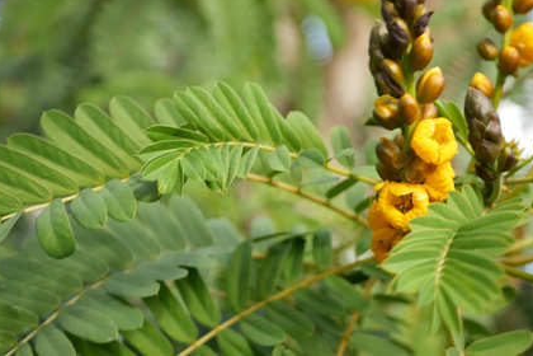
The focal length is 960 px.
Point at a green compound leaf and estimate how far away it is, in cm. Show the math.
Position in the image: (456, 252)
Opposite edges: (396, 290), (523, 205)
Size in the image = sqrt((523 - 396)^2 + (290 - 205)^2) = 153 px
Real size: about 7.5 cm
Depth = focal length * real size / size in the image = 960 * 7.5 / 153 = 47.1 cm
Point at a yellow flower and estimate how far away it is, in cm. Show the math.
Position in the image: (434, 141)
Opposite edges: (419, 123), (449, 160)
Size in the image = sqrt((449 - 419)^2 + (160 - 123)^2) = 48 px
Real size: about 2.5 cm
Depth = focal length * real size / size in the image = 960 * 2.5 / 48 = 50.0 cm
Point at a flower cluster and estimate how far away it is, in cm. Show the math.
Position in the image: (415, 191)
Opposite edges: (375, 254), (449, 121)
Size in the image = sqrt((449 - 375)^2 + (254 - 121)^2) = 152 px
Real size: about 8.3 cm
Depth = focal length * real size / size in the image = 960 * 8.3 / 152 = 52.4 cm
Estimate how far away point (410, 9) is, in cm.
52.6
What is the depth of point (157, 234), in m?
0.680
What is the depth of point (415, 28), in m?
0.528
